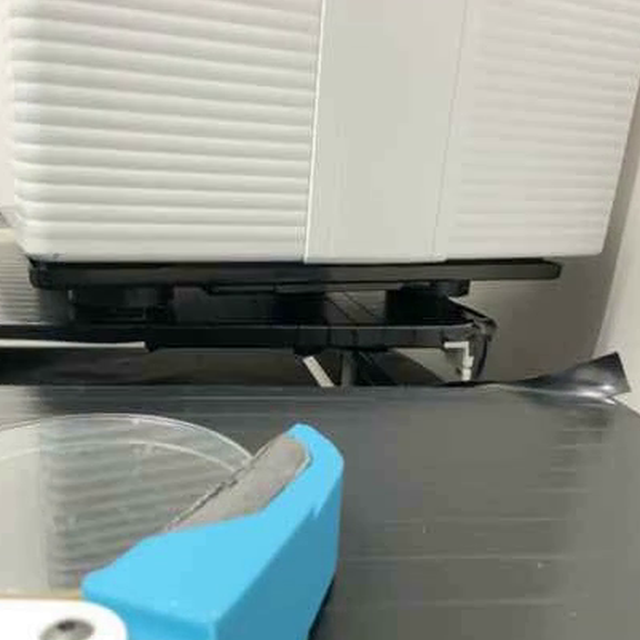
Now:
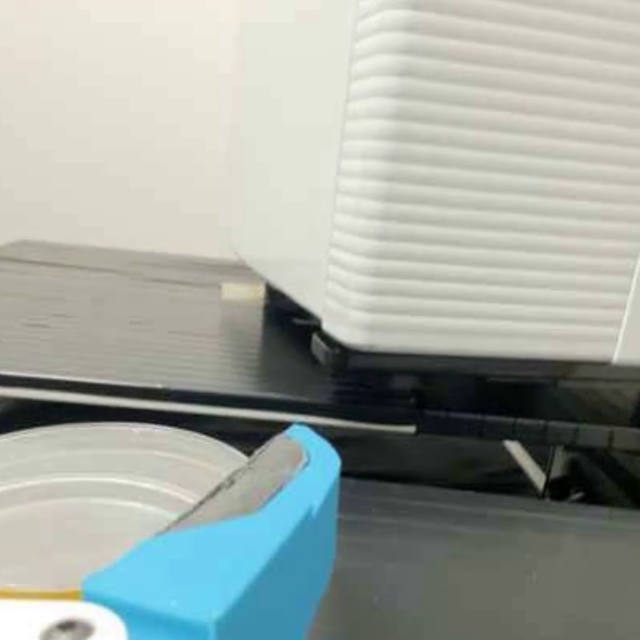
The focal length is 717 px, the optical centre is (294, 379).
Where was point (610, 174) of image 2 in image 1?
[270, 76]
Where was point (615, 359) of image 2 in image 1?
[306, 258]
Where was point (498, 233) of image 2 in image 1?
[169, 137]
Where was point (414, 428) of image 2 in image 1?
[144, 343]
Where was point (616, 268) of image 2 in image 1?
[291, 170]
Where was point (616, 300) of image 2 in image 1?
[297, 201]
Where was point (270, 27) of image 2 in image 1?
out of view
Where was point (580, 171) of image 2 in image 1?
[240, 73]
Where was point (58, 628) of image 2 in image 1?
on the gripper
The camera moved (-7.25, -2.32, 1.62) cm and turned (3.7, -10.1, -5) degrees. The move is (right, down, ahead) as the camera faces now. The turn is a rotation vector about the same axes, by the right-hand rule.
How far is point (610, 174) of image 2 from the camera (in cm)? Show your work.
Same point in image 1: (270, 76)
Lens distortion: small
Corrected for the turn = (270, 76) rotated by (-3.7, 10.1, 5) degrees = (420, 130)
Parallax in x = 420 - 610 = -190 px
Pixels from centre = 420 - 294 = 126 px
Depth = (focal length * move right - pixels from centre * move ahead) / parallax = (717 * (-7.25) - 126 * 1.62) / (-190) = (-5198.25 - 204.12) / (-190) = -5402.37 / (-190) = 28.4 cm
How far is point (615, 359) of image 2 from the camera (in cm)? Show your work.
Same point in image 1: (306, 258)
Lens distortion: small
Corrected for the turn = (306, 258) rotated by (-3.7, 10.1, 5) degrees = (442, 310)
Parallax in x = 442 - 615 = -173 px
Pixels from centre = 442 - 294 = 148 px
Depth = (focal length * move right - pixels from centre * move ahead) / parallax = (717 * (-7.25) - 148 * 1.62) / (-173) = (-5198.25 - 239.76) / (-173) = -5438.01 / (-173) = 31.4 cm
